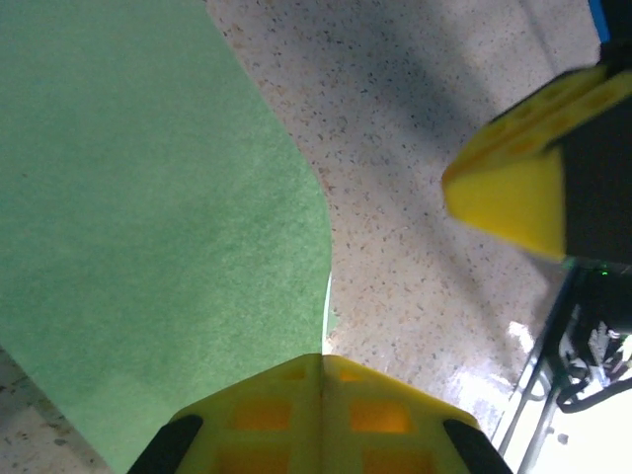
With the spot at x=52, y=125 set to zero depth, the spot at x=490, y=343 sits at 131 millimeters.
The camera sees the spot at x=343, y=218 at a depth of 184 millimeters.
From the lens, the paper at x=148, y=218 is about 132 millimeters away.
The depth of the spot at x=132, y=187 is 130 millimeters.
Seen from the camera, the spot at x=39, y=41 lies at a depth of 117 millimeters.
The distance between the camera and the spot at x=91, y=457 comes out to 116 millimeters.
